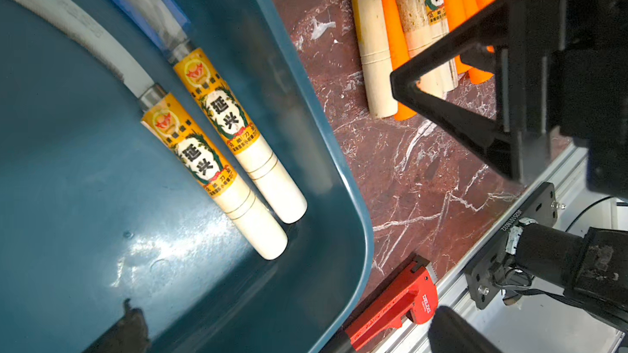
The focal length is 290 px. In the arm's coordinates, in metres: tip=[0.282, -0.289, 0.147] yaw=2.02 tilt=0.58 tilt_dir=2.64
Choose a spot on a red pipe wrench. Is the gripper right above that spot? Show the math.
Red pipe wrench: pixel (390, 309)
Where the gripper would land: (207, 209)
Error right in the picture ≈ 0.178 m
Error up in the picture ≈ -0.125 m
Picture right, in the arm's axes = (cos(yaw), sin(yaw)) = (cos(2.02), sin(2.02)) = (-0.434, 0.901)
Picture up, in the arm's axes = (-sin(yaw), cos(yaw)) = (-0.901, -0.434)
Move = error right × picture right + error up × picture up = 0.178 × (-0.434, 0.901) + (-0.125) × (-0.901, -0.434) = (0.035, 0.215) m
New position = tip + move = (0.282, -0.289) + (0.035, 0.215) = (0.317, -0.074) m
Length of the move = √(0.035² + 0.215²) = 0.218 m
Lined up (within 0.02 m)? 0.218 ≥ 0.02, so no
